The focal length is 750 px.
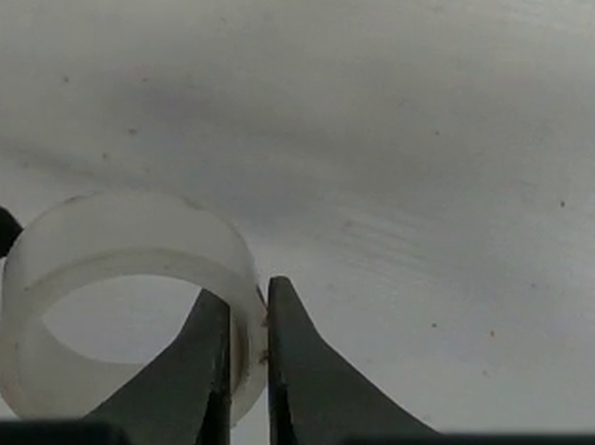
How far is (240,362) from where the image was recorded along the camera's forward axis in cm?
13.0

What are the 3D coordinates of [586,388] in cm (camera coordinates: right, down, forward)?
(10.0, 5.7, 26.6)

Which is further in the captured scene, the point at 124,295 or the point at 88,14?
the point at 124,295

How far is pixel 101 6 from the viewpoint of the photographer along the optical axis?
271 millimetres

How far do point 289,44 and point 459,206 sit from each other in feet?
0.27

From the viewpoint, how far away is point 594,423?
0.27m

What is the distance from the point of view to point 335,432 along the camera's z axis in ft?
0.25

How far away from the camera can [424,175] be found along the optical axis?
0.854 ft

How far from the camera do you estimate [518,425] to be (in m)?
0.27

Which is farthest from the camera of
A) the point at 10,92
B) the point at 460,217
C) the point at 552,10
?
the point at 10,92

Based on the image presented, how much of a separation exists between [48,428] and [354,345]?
249 millimetres

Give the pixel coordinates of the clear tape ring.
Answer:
[115,234]

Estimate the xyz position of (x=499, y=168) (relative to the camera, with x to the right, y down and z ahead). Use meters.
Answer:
(0.067, -0.018, 0.254)

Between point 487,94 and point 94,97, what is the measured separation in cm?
14.4

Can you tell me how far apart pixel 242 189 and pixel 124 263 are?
0.481 ft

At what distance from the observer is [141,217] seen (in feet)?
0.43

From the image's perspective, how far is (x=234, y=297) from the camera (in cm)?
12.9

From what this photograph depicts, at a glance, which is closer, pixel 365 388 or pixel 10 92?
pixel 365 388
